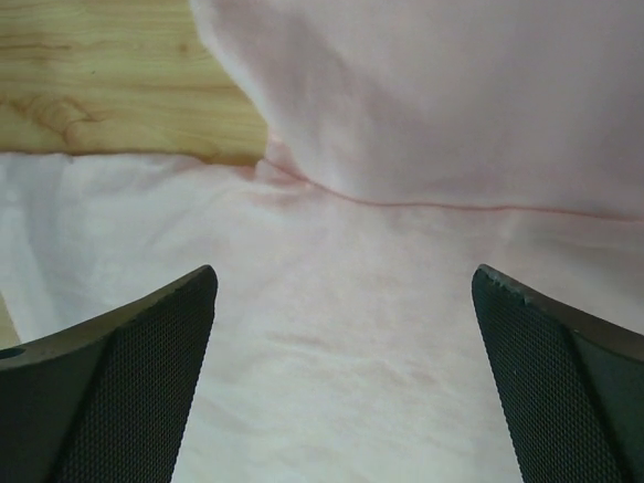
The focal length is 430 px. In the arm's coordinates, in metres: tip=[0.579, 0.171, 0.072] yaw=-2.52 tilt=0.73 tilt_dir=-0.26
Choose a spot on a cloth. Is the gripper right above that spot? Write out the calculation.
Cloth: pixel (497, 109)
Where the gripper would land: (397, 233)
Offset right in the image ≈ 0.038 m
Offset up in the image ≈ 0.054 m
Image right, in the arm's axes = (cos(yaw), sin(yaw)) = (cos(-2.52), sin(-2.52)) = (-0.813, -0.582)
Image up, in the arm's axes = (-sin(yaw), cos(yaw)) = (0.582, -0.813)
Move = offset right × image right + offset up × image up = 0.038 × (-0.813, -0.582) + 0.054 × (0.582, -0.813) = (0.001, -0.066) m
Target = tip + move = (0.579, 0.171) + (0.001, -0.066) = (0.580, 0.105) m
Distance to move = √(0.001² + (-0.066)²) = 0.066 m
Lined up (within 0.02 m)? 0.066 ≥ 0.02, so no
